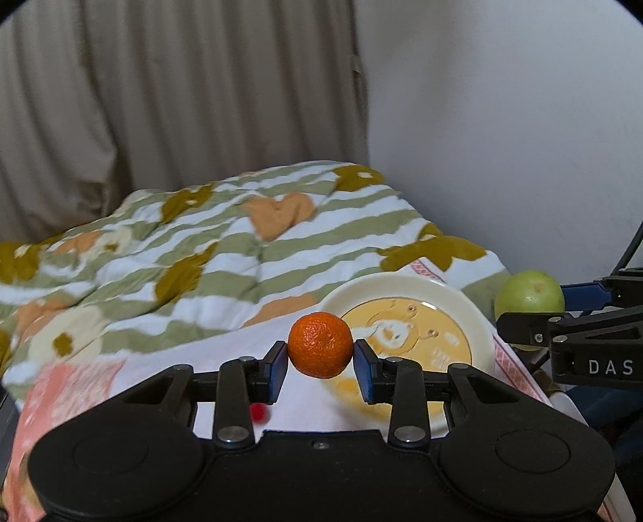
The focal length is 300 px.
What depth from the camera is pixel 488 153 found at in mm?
688

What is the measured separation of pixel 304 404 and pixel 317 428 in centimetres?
3.0

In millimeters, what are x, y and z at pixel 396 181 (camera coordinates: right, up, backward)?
(314, 414, -1193)

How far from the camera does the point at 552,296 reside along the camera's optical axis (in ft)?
0.480

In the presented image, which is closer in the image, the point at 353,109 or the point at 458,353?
the point at 458,353

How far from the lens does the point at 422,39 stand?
0.688 meters

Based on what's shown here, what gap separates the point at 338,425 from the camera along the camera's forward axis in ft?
0.867

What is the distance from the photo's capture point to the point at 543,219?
1.935 ft

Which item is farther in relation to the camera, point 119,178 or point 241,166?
point 241,166

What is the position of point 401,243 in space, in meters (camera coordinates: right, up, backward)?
(0.205, 0.095, -0.760)

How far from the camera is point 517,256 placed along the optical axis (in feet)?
2.353

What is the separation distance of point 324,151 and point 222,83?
0.616 meters

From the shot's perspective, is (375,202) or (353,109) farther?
(353,109)

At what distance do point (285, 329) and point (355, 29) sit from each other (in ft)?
4.270

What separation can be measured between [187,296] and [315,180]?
644 mm

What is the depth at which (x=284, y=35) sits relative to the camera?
0.959 meters

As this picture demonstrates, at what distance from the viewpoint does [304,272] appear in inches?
28.30
